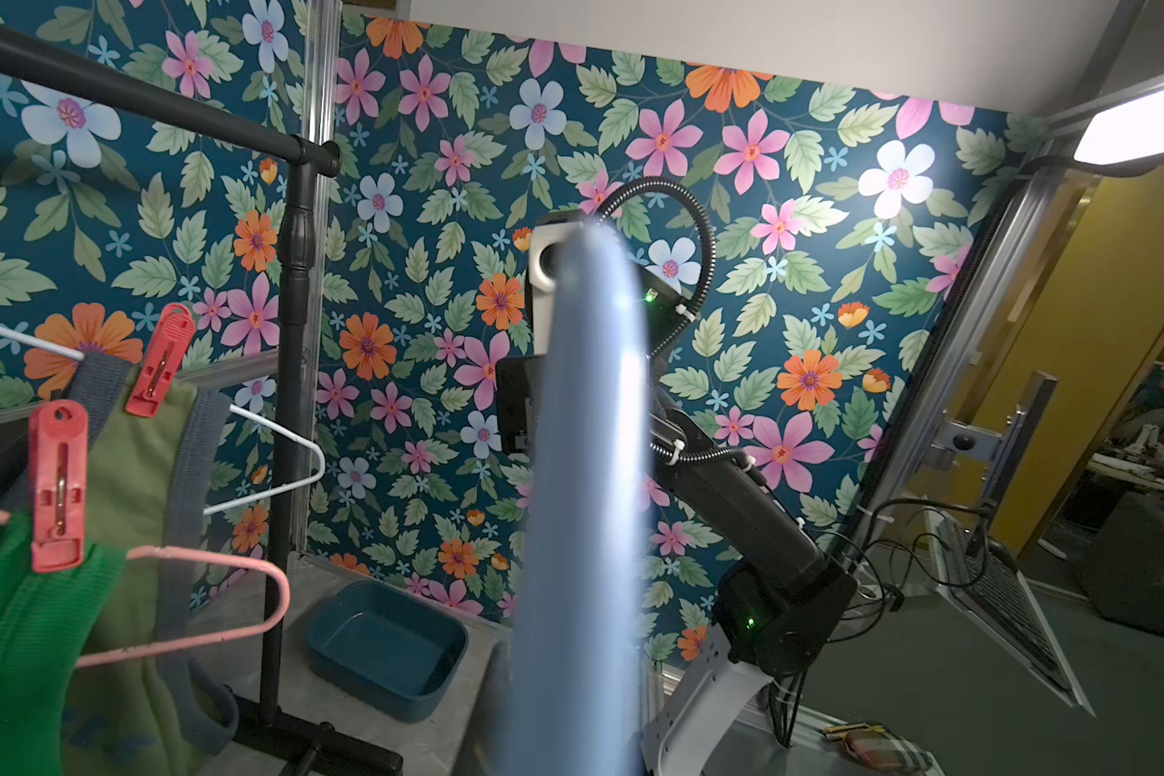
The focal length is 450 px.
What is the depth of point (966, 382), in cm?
66.9
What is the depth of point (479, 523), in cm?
92.2
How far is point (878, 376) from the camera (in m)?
0.674
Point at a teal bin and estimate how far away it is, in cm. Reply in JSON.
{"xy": [388, 647], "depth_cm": 79.2}
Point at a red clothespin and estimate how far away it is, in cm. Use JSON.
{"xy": [176, 327], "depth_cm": 22.7}
